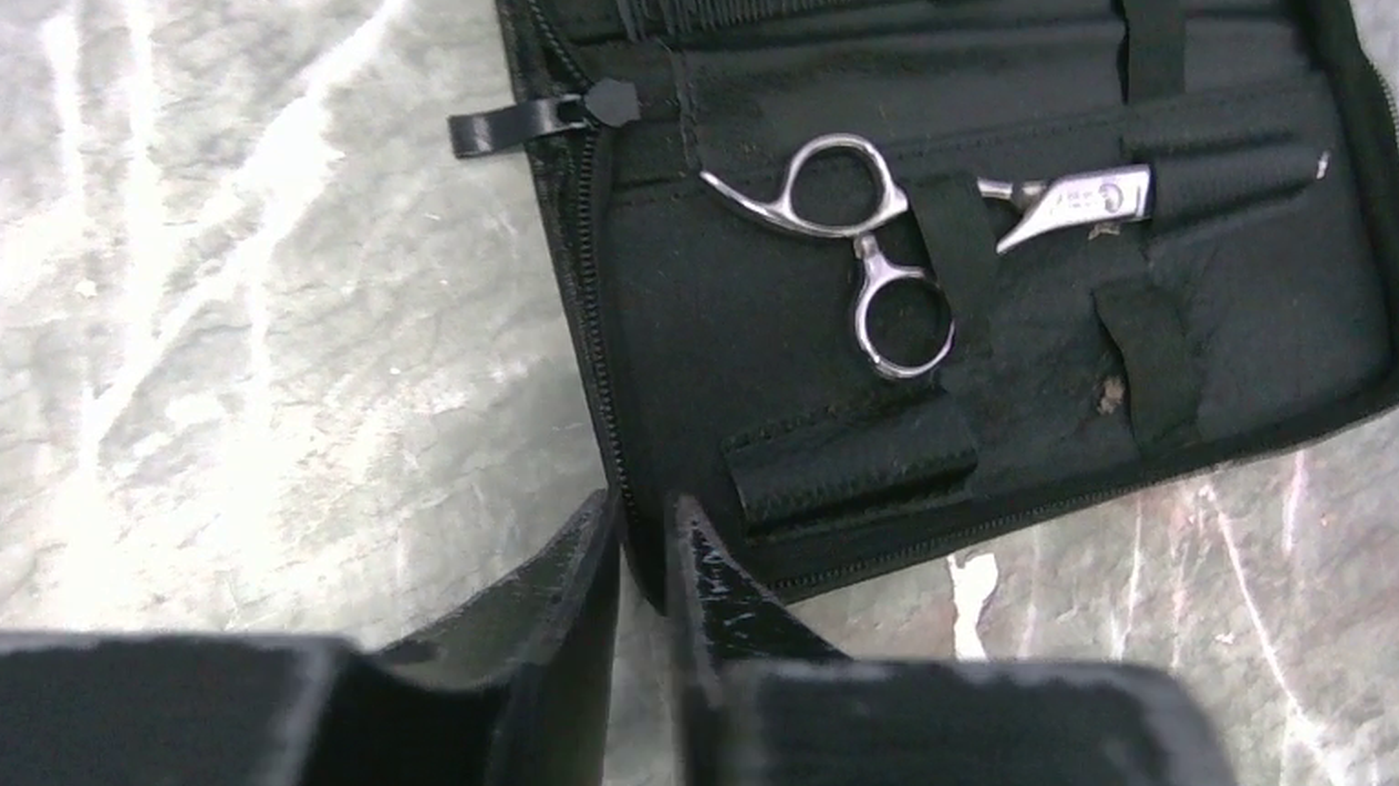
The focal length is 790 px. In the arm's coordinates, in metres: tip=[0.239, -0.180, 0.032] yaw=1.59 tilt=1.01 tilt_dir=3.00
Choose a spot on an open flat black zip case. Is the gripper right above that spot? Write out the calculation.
Open flat black zip case: at (1035, 393)
Where the gripper would land: (627, 507)
Offset right in the image: about 0.096 m
Offset up in the image: about 0.027 m
Image right, in the arm's axes = (cos(yaw), sin(yaw)) = (cos(1.59), sin(1.59)) = (-0.019, 1.000)
Image up, in the arm's axes = (-sin(yaw), cos(yaw)) = (-1.000, -0.019)
Move = offset right * image right + offset up * image up = 0.096 * (-0.019, 1.000) + 0.027 * (-1.000, -0.019) = (-0.029, 0.095) m
Goal = tip + move = (0.239, -0.180) + (-0.029, 0.095) = (0.210, -0.085) m
Distance to move = sqrt((-0.029)^2 + 0.095^2) = 0.099 m
Lined up (within 0.02 m)? 0.099 >= 0.02, so no
